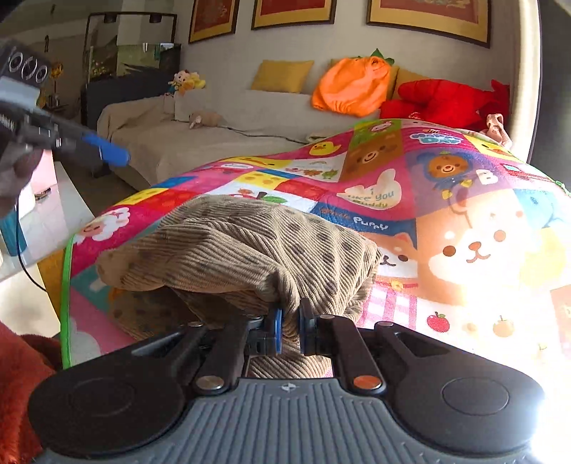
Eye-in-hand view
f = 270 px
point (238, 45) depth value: 163 centimetres
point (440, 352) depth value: 7 centimetres
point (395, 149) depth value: 61 centimetres
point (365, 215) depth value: 50 centimetres
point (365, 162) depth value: 67 centimetres
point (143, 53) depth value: 192 centimetres
